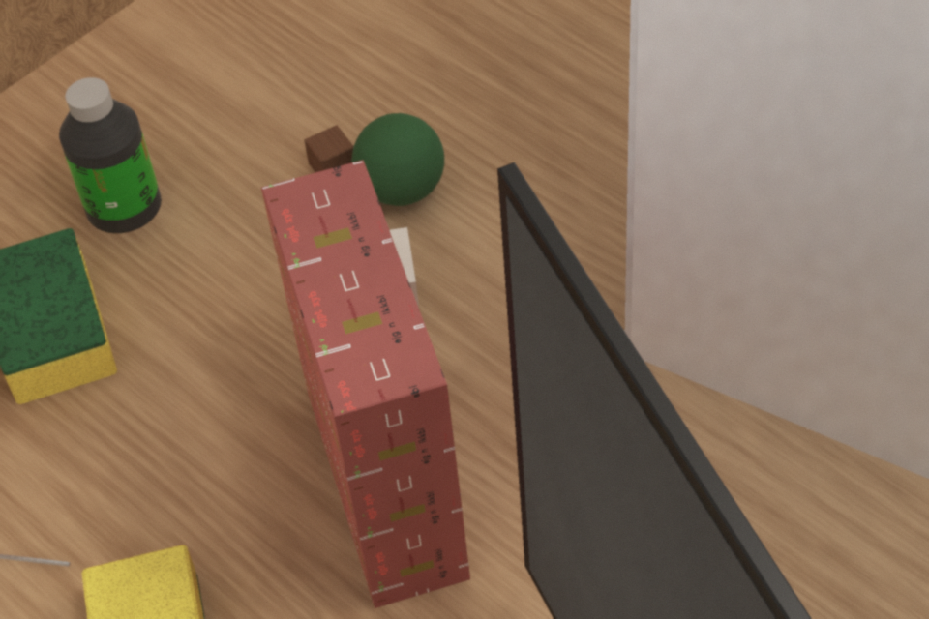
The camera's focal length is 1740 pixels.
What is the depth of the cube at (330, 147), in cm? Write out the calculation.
Physical size ~ 3.3 cm
Endpoints: (307, 153), (351, 142)
Size in pixels = sqrt((351 - 307)**2 + (153 - 142)**2) = 45 px
Depth = focal length * physical size / size in pixels = 1740 * 3.3 / 45 = 127.6 cm
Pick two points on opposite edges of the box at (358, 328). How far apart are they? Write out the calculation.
Physical size ~ 26.6 cm
Endpoints: (311, 174), (439, 588)
Size in pixels = sqrt((439 - 311)**2 + (588 - 174)**2) = 433 px
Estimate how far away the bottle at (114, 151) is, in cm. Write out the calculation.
Physical size ~ 5.5 cm
Endpoints: (69, 167), (145, 142)
Size in pixels = sqrt((145 - 69)**2 + (167 - 142)**2) = 80 px
Depth = focal length * physical size / size in pixels = 1740 * 5.5 / 80 = 119.6 cm
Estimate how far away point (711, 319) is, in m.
1.096
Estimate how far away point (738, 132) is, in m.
0.958
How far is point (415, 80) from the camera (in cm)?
134.8
